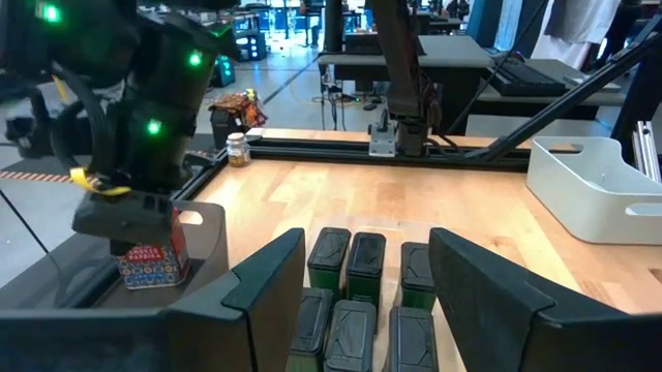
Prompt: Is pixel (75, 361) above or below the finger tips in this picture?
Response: below

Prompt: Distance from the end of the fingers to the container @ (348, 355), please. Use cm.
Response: 13.8 cm

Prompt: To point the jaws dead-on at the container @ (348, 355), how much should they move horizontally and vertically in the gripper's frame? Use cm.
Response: left 0.1 cm; down 11.9 cm

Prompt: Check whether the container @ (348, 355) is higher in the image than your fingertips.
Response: no

